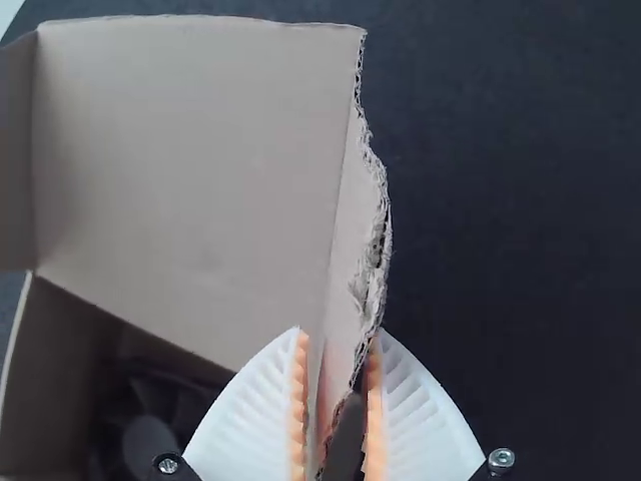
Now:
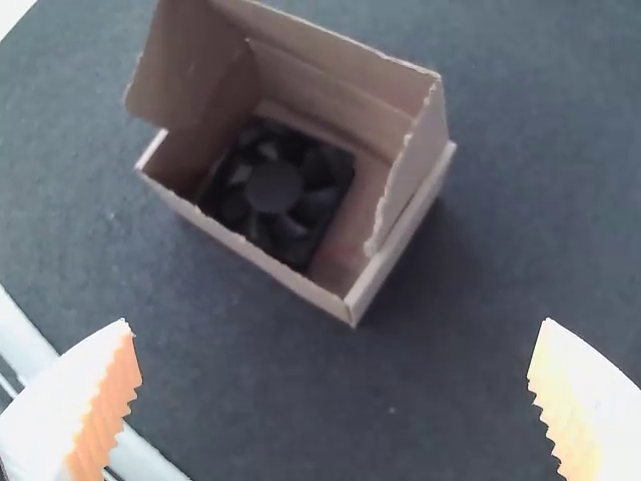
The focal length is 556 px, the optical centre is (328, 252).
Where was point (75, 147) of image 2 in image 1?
out of view
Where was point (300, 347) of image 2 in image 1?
out of view
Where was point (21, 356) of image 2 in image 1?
out of view
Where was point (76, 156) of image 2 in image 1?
out of view
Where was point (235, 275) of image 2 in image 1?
out of view
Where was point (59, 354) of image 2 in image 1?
out of view
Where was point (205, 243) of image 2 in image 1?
out of view
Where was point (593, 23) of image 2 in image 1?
out of view
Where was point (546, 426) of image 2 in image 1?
out of view
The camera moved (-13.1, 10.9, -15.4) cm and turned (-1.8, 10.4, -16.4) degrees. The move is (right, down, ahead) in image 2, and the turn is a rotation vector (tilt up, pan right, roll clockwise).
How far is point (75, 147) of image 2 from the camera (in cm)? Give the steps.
Same point in image 1: out of view, so can't triangulate
Depth by eye ≈ 45.8 cm
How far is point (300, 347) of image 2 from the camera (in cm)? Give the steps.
Same point in image 1: out of view, so can't triangulate
Depth by eye ≈ 40.1 cm
